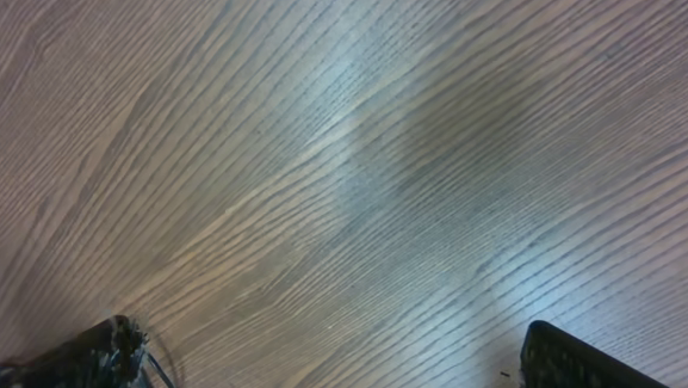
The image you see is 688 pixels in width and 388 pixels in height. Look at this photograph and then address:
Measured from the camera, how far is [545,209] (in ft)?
0.975

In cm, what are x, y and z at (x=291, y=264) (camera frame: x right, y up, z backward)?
(-4.7, -6.3, -34.3)

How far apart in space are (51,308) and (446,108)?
443mm

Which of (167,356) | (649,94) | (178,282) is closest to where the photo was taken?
(649,94)

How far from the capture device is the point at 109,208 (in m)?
0.355

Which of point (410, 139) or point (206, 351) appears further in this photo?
point (206, 351)

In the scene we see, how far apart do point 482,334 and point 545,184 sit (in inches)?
5.48

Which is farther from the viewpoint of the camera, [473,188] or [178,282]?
[178,282]

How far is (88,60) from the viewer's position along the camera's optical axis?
1.045 ft

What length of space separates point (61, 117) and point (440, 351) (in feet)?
1.303

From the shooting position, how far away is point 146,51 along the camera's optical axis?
0.310 meters

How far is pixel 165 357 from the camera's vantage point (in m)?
0.395

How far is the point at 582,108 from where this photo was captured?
0.900ft

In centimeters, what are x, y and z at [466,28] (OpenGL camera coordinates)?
(8.6, 11.6, -27.1)

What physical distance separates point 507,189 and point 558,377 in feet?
0.769

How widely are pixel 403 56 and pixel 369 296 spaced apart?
200mm

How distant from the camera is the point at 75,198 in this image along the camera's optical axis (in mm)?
358

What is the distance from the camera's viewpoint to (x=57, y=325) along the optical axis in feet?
1.331

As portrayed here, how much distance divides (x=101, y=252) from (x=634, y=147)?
0.462m

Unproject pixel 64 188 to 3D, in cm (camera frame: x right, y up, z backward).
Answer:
(-26.3, 0.6, -35.6)

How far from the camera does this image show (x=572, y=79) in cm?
27.0

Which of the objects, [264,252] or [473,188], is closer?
[473,188]

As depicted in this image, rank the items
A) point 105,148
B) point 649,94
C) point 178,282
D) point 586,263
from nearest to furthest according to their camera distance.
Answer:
point 649,94, point 586,263, point 105,148, point 178,282
